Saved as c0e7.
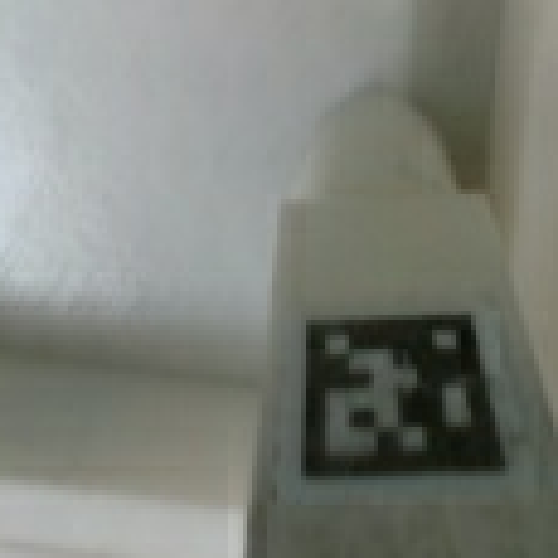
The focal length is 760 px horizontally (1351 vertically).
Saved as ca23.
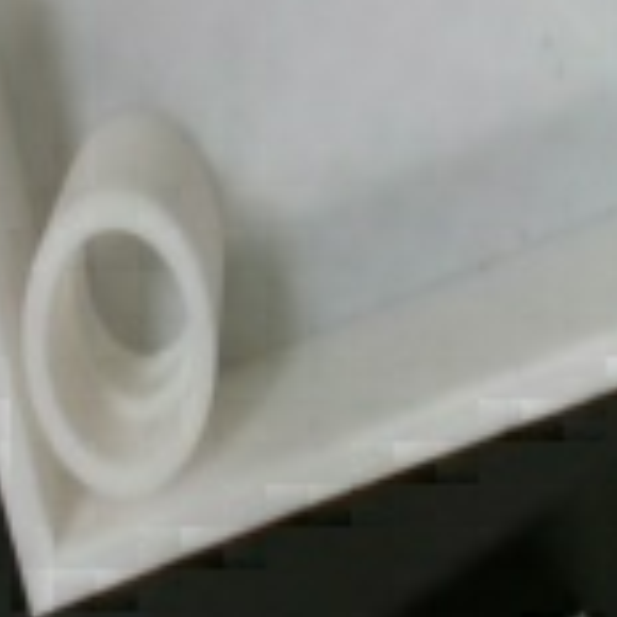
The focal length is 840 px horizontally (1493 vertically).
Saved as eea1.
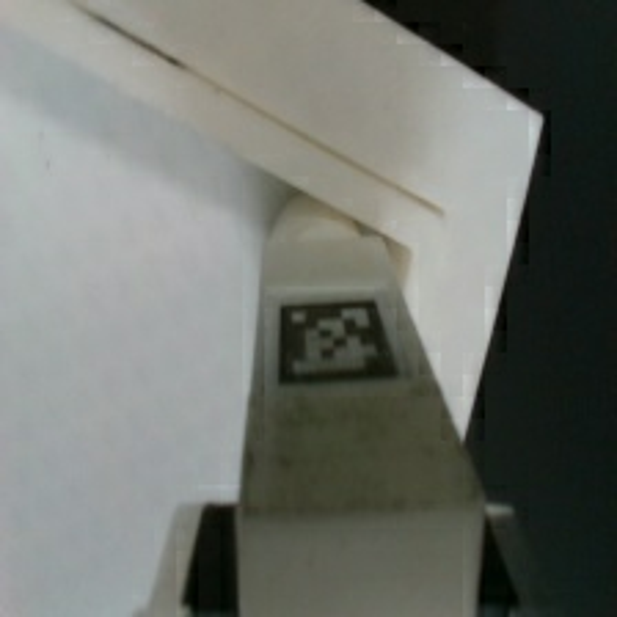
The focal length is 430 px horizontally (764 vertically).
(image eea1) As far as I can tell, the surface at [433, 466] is 2.4 in from the camera.
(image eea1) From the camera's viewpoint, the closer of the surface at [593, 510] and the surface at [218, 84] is the surface at [218, 84].
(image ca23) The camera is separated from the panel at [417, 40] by 6.1 in.
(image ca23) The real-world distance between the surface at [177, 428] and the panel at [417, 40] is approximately 2.3 in.
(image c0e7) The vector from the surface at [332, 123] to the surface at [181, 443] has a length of 1.6 in.
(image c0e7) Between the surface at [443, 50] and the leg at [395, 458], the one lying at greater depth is the surface at [443, 50].
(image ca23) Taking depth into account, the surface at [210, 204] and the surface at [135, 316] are 0.9 in apart.
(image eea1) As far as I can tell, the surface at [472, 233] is 4.5 in from the camera.
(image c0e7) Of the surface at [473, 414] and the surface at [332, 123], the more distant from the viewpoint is the surface at [332, 123].
